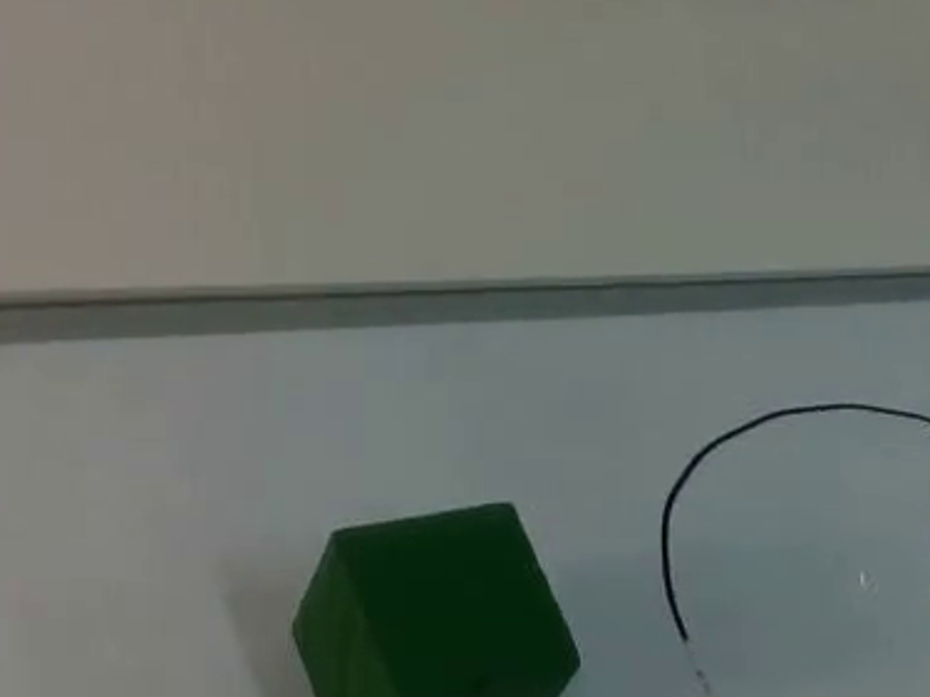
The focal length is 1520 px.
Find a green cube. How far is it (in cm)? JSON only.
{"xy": [437, 648], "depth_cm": 36.3}
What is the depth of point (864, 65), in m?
0.703
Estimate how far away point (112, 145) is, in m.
0.486
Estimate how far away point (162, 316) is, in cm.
45.2
